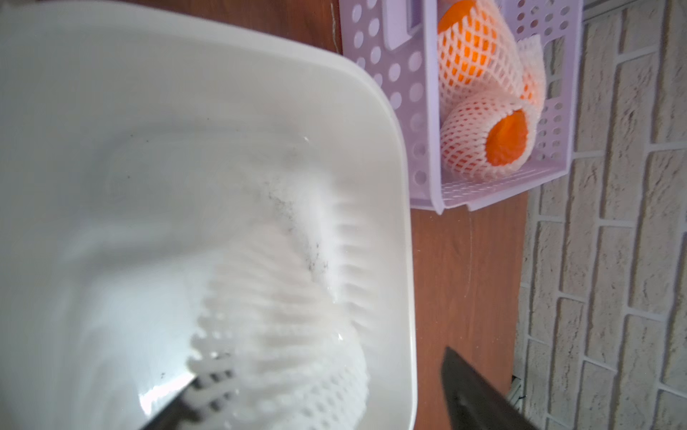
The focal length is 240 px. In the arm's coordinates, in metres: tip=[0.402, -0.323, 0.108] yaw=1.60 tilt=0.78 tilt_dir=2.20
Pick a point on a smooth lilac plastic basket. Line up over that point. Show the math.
Smooth lilac plastic basket: pixel (387, 29)
Going straight down, the gripper lands at: (258, 297)
Gap right in the image ~ 0.057 m
Gap up in the image ~ 0.152 m
Image right, in the arm's axes = (cos(yaw), sin(yaw)) = (cos(1.60), sin(1.60)) = (-0.029, 1.000)
Image up, in the arm's axes = (-sin(yaw), cos(yaw)) = (-1.000, -0.029)
Move = gap right * image right + gap up * image up = 0.057 * (-0.029, 1.000) + 0.152 * (-1.000, -0.029) = (-0.154, 0.053) m
New position = tip + move = (0.402, -0.323) + (-0.154, 0.053) = (0.248, -0.270) m
Distance to move = sqrt((-0.154)**2 + 0.053**2) = 0.163 m
Lined up to begin with (within 0.02 m)? 0.163 >= 0.02, so no
